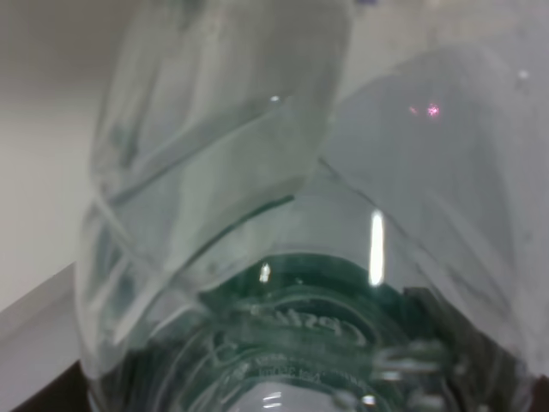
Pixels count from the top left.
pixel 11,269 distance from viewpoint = 224mm
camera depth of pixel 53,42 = 182mm
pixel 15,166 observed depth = 194mm
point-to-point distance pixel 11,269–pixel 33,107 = 76mm
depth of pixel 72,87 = 200mm
